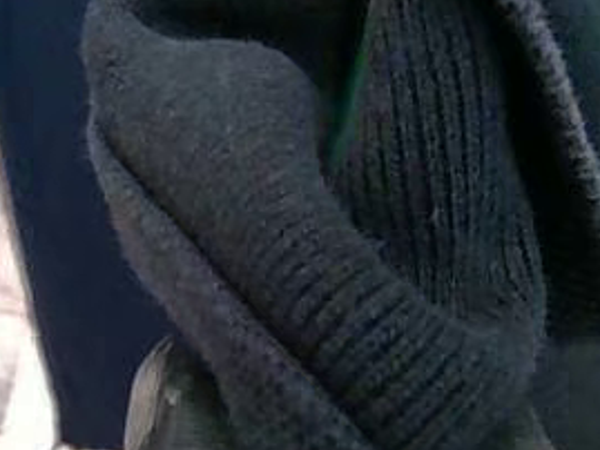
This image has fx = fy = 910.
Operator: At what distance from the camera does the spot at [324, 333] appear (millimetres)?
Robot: 61 millimetres
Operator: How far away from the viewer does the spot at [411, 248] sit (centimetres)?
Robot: 6.9 centimetres
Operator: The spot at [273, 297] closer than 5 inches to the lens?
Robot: yes
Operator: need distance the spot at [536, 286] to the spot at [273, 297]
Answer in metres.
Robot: 0.023 metres
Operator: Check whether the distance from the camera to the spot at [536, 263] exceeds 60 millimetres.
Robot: yes
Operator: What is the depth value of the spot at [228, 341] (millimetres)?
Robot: 63 millimetres
